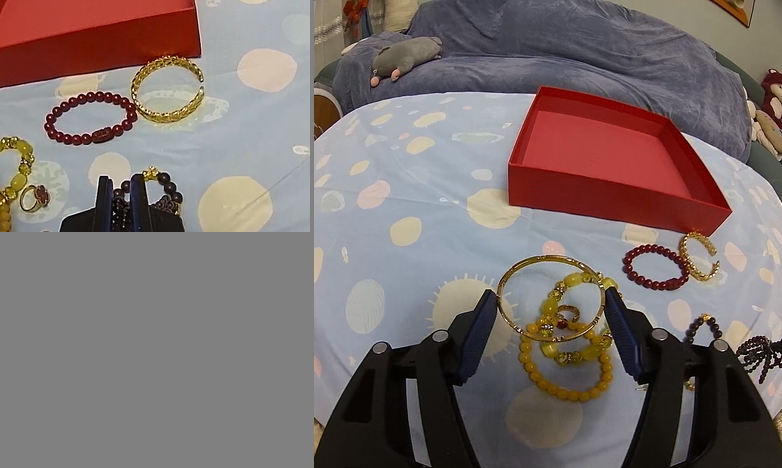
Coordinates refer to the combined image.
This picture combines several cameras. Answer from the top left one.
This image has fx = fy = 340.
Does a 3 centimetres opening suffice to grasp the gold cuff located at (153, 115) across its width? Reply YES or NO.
NO
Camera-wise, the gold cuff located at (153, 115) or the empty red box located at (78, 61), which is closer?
The gold cuff is in front.
